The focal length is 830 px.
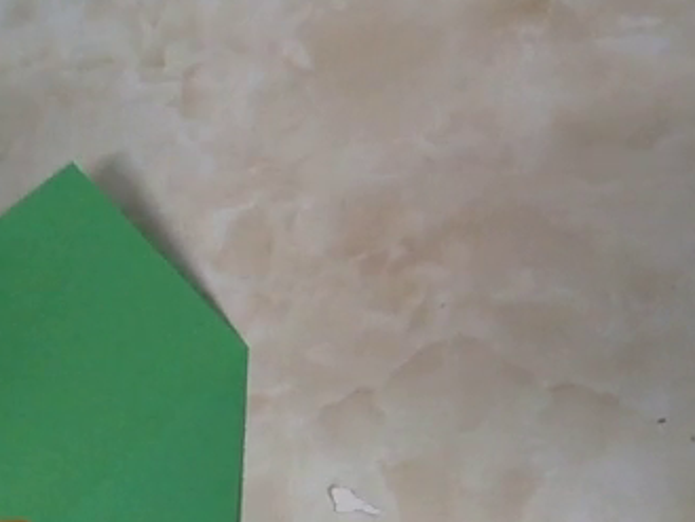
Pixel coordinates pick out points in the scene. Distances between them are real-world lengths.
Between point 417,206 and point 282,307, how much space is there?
5.3 cm

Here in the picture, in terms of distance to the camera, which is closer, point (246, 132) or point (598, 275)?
point (598, 275)

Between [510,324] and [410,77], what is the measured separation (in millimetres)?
88

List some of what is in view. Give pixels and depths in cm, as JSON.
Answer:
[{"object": "sheet", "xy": [70, 411], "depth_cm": 27.1}]

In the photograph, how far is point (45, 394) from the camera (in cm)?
27.4

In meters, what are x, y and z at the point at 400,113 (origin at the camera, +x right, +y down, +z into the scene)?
(0.017, -0.046, 0.258)

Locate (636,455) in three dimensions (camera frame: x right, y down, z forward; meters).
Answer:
(0.069, 0.046, 0.191)

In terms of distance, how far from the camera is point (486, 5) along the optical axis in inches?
9.89

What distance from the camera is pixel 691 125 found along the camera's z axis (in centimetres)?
20.6

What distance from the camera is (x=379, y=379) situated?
235 mm

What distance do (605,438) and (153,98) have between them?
211 mm

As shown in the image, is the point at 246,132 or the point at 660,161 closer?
the point at 660,161

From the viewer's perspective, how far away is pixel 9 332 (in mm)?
284

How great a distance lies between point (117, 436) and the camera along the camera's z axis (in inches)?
10.42

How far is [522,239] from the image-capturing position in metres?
0.223

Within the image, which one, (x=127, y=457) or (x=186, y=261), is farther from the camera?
(x=186, y=261)

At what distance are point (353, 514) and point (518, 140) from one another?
0.113 m

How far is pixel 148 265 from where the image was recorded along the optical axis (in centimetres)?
28.3
